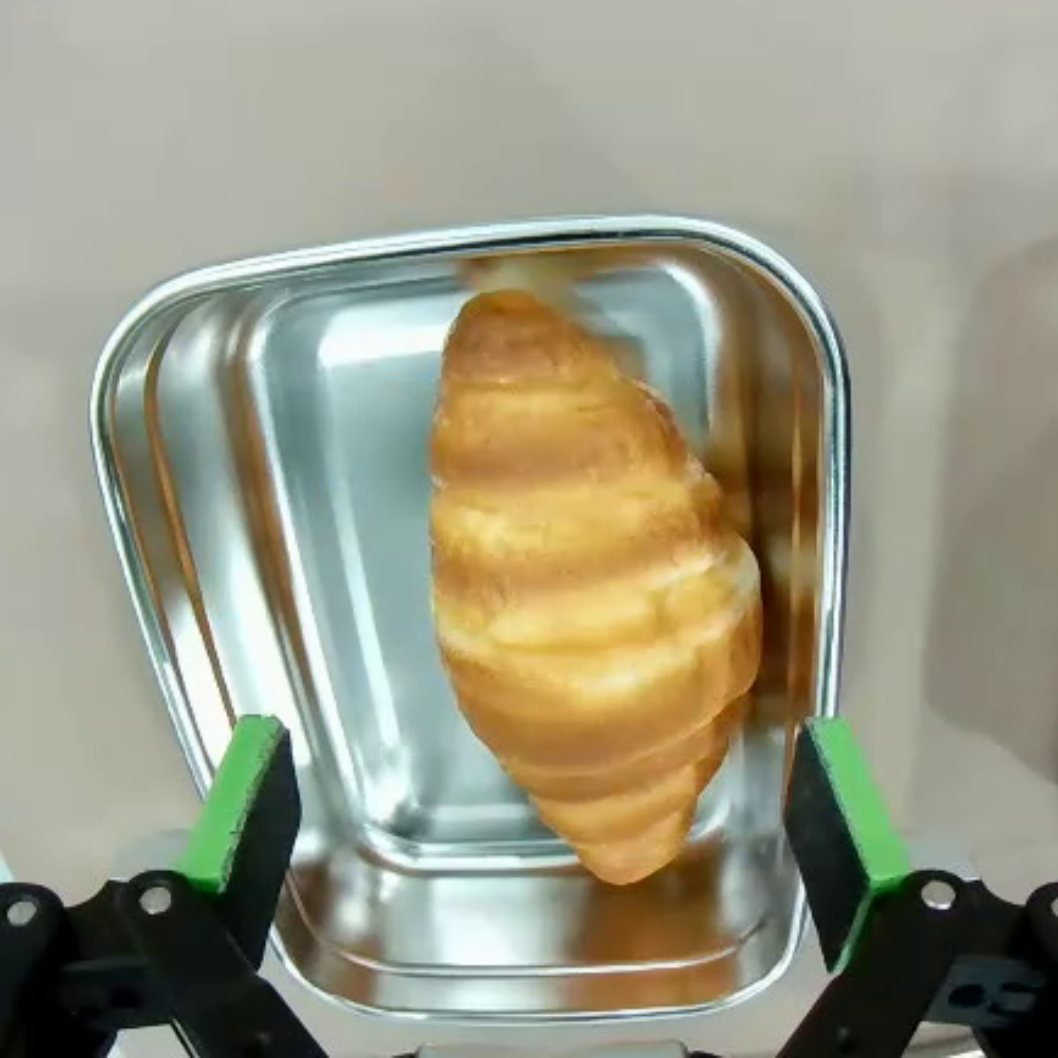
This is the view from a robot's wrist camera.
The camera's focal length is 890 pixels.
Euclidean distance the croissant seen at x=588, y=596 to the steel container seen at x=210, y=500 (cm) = 8.1
